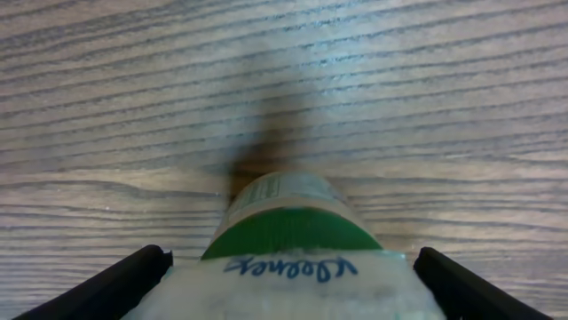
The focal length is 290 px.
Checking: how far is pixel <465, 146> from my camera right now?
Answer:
5.7 inches
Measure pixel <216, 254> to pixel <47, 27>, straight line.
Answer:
5.5 inches
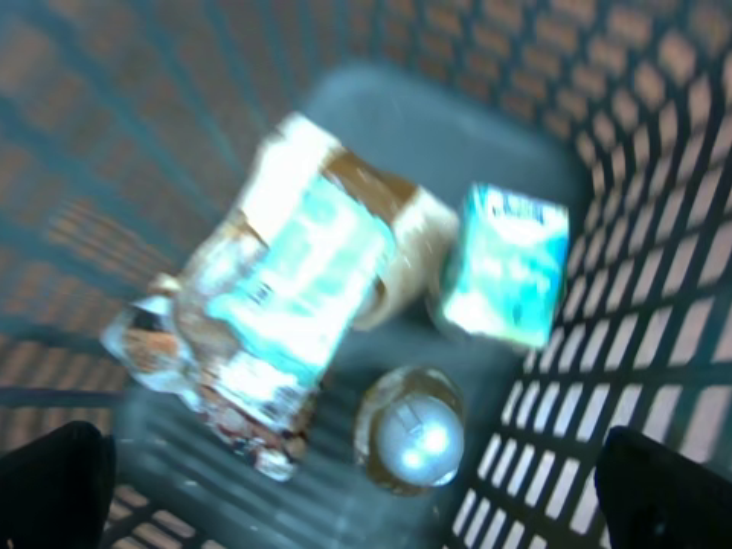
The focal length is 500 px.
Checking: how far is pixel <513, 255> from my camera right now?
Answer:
9.8 inches
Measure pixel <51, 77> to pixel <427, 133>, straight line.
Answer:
10.8 inches
